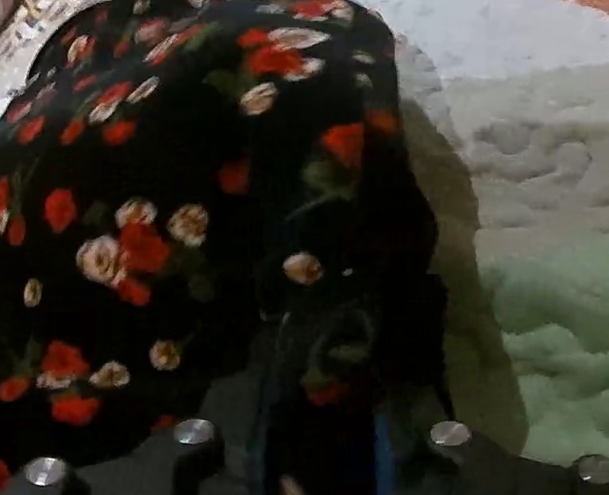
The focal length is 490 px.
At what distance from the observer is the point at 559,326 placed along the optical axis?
0.135 m

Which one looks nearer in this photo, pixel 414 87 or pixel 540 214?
pixel 540 214

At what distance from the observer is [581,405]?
0.404 ft

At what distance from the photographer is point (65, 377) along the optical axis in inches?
5.28

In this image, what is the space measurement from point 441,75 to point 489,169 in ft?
0.196

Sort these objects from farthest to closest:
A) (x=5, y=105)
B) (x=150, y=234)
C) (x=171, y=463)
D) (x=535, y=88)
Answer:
(x=5, y=105), (x=535, y=88), (x=150, y=234), (x=171, y=463)

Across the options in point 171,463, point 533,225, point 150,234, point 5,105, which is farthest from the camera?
point 5,105

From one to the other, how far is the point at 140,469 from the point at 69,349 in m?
0.081

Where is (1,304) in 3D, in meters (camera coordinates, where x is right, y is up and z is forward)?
(-0.101, -0.021, 0.140)

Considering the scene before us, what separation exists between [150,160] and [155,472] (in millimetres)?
88

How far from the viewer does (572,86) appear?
0.174m

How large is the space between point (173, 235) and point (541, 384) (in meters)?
0.116

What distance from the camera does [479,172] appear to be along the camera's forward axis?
17.8cm

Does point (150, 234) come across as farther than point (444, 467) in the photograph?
Yes

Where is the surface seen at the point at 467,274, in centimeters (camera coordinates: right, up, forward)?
(5.4, -1.0, 15.7)

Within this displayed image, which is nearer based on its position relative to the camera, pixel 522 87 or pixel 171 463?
pixel 171 463

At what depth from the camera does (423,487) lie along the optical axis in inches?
2.71

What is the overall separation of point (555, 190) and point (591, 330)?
0.055 m

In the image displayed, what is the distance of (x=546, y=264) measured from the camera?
0.146 metres

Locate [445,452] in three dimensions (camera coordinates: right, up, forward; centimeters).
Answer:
(2.3, -3.4, 7.3)

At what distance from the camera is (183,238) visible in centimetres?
12.9

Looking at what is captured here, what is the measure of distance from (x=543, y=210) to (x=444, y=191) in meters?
0.040

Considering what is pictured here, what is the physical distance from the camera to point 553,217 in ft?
0.505
